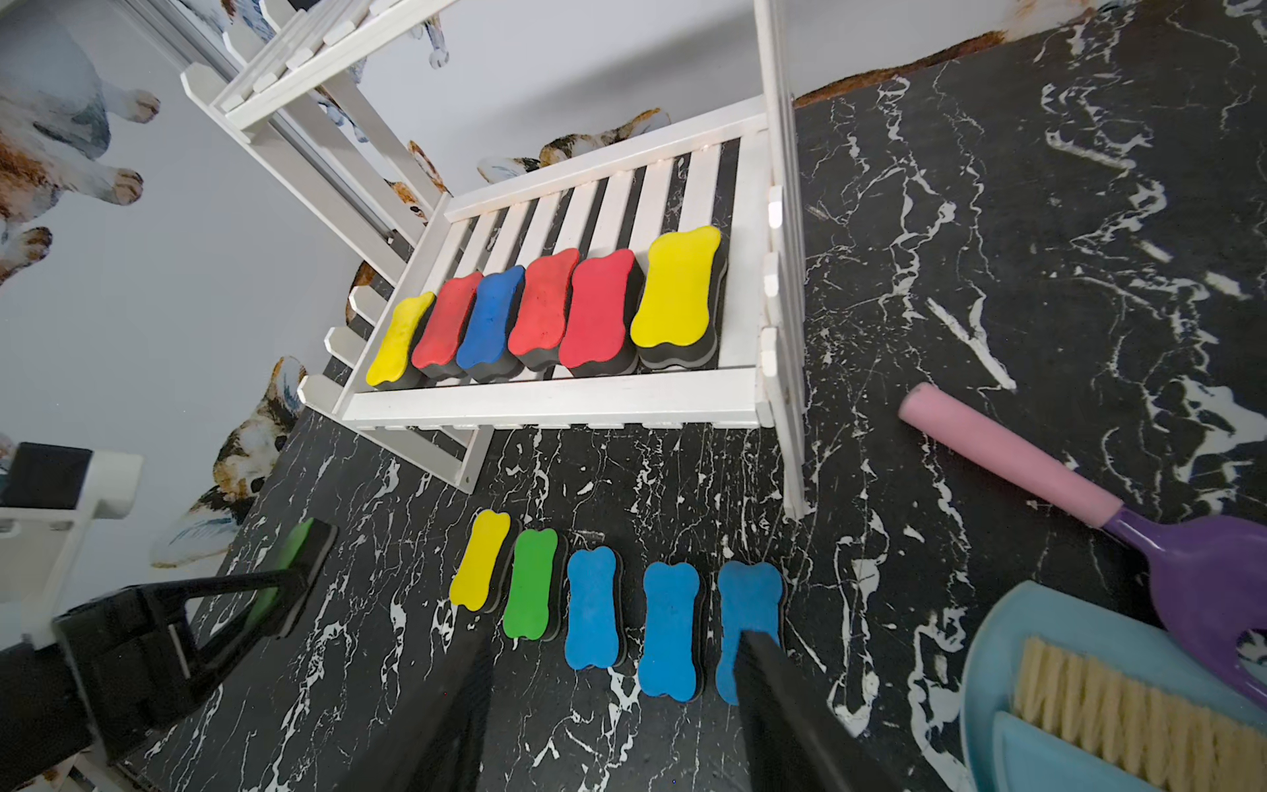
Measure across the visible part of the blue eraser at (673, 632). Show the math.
Physical size ≈ 3.1 cm
Opposite edges: (645, 631), (695, 633)
Size in the image = √((695 − 645)² + (633 − 631)²) = 50 px
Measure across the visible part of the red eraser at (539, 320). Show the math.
Physical size ≈ 7.1 cm
Opposite edges: (529, 367), (555, 254)
Size in the image = √((555 − 529)² + (367 − 254)²) = 116 px
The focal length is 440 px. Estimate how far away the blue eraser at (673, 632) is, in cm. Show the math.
Depth = focal length × physical size / size in the image = 440 × 3.1 / 50 = 27.3 cm
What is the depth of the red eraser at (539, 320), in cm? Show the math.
Depth = focal length × physical size / size in the image = 440 × 7.1 / 116 = 26.9 cm
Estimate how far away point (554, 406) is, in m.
0.23
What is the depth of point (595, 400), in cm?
22.1
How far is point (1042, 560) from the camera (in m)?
0.23
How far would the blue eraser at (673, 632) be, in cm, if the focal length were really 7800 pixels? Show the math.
Depth = focal length × physical size / size in the image = 7800 × 3.1 / 50 = 483.6 cm
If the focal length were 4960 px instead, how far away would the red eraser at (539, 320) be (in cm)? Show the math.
Depth = focal length × physical size / size in the image = 4960 × 7.1 / 116 = 303.6 cm
